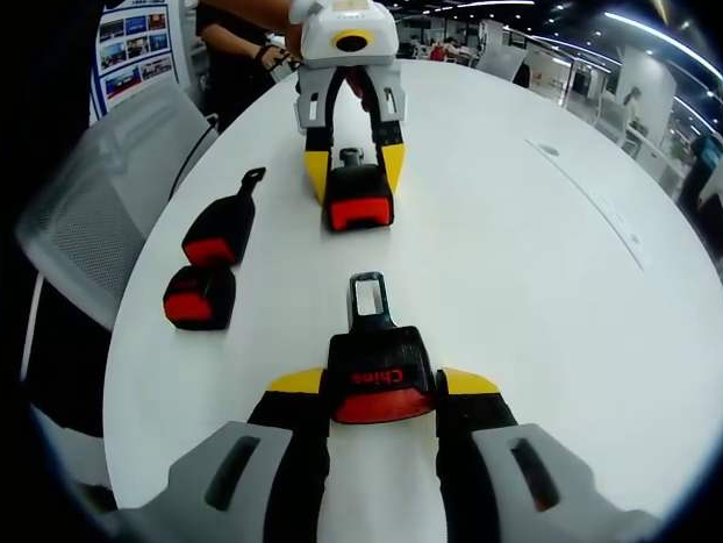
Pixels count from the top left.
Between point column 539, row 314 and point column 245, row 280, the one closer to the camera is point column 539, row 314.
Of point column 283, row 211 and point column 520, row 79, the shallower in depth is point column 283, row 211.
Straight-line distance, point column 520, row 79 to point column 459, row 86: 4.353 m.
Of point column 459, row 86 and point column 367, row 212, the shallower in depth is point column 367, row 212.
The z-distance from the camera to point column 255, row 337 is 0.155 m.
